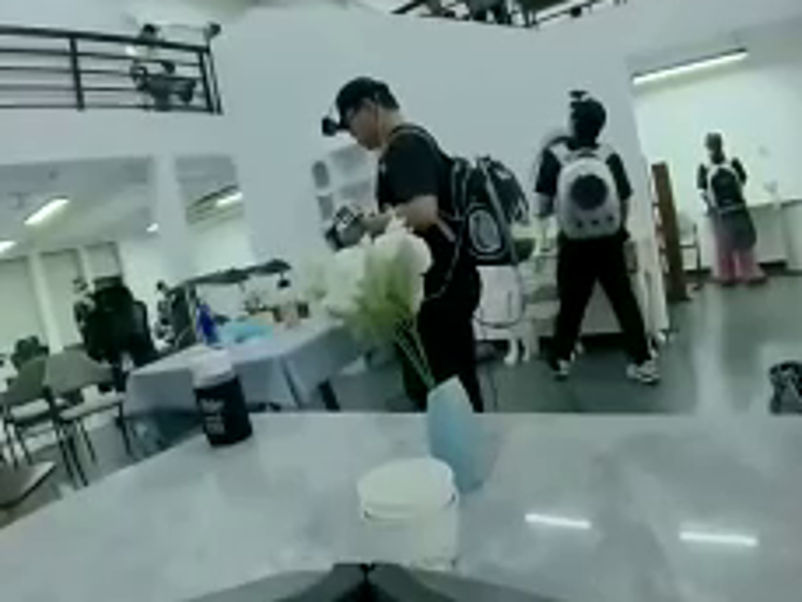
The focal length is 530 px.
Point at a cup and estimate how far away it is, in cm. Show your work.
Pixel: (404, 509)
Edges: (362, 514), (457, 514)
Size in the image = 457 − 362 = 95 px
Real size ≈ 6.9 cm
Distance from the camera = focal length × real size ÷ size in the image = 530 × 6.9 ÷ 95 = 38.5 cm
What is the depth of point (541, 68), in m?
3.469
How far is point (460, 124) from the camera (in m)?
3.768
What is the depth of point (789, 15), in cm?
339.4
